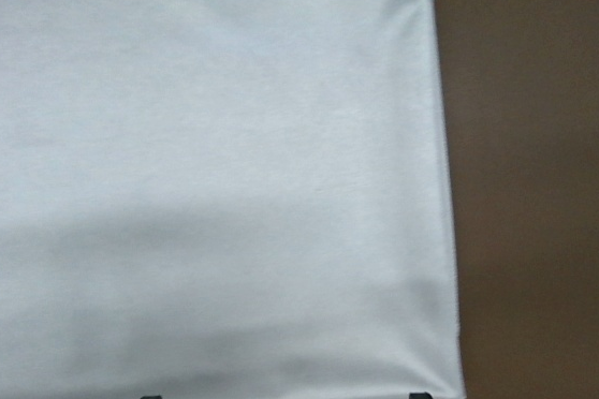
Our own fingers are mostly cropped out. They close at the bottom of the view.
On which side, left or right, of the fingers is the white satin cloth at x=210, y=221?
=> left
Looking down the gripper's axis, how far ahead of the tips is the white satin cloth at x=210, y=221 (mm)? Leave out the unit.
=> 114
